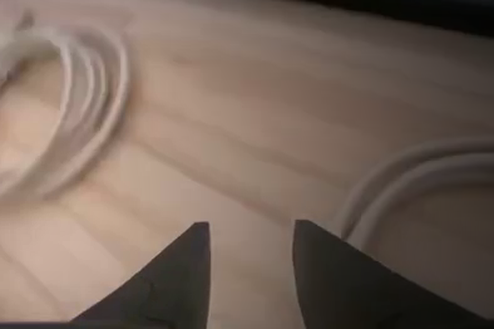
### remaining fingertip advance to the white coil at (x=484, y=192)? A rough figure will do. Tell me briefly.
Around 6cm to go.

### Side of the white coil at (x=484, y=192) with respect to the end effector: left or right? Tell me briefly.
Hmm, right.

